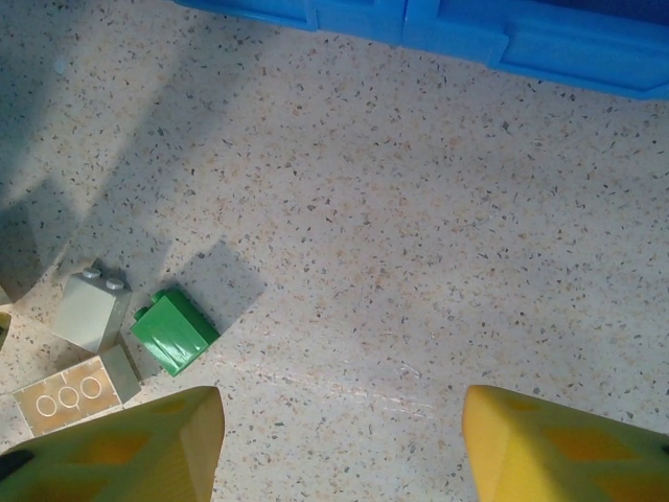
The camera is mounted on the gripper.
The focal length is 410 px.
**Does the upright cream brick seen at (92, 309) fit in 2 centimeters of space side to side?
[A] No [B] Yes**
A

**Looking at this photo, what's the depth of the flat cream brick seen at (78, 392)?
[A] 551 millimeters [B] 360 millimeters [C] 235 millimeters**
C

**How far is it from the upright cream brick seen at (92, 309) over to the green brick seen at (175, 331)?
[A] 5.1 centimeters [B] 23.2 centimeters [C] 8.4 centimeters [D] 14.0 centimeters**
A

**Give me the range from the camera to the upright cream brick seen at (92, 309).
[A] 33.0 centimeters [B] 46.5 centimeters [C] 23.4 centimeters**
C

